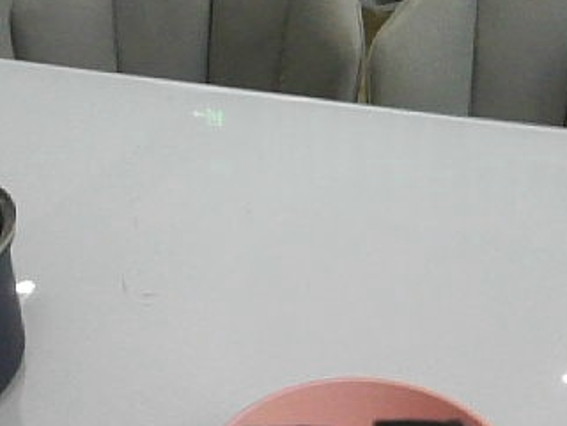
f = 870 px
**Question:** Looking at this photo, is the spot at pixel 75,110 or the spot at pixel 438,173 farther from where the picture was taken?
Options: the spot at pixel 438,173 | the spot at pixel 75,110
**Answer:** the spot at pixel 75,110

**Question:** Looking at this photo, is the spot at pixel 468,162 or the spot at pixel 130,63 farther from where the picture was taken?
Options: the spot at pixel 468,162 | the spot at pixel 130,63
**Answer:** the spot at pixel 130,63

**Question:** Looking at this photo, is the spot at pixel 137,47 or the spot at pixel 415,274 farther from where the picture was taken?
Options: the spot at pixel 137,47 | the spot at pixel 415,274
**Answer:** the spot at pixel 137,47

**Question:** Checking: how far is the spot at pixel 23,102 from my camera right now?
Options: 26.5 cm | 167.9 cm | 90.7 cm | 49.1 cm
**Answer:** 90.7 cm

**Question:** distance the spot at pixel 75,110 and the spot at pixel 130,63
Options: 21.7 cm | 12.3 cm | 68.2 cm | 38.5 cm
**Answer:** 38.5 cm

